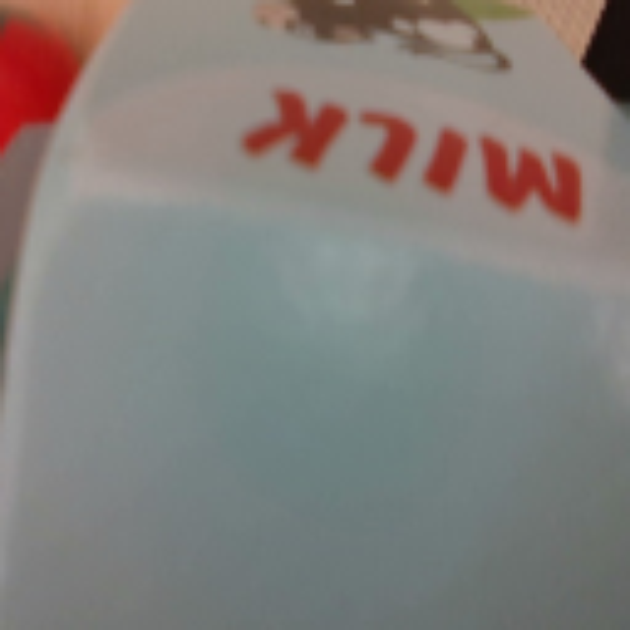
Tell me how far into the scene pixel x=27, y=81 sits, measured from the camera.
16.3 cm.
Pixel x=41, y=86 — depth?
16.5 cm.
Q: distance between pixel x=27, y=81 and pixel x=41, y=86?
0.4 cm.
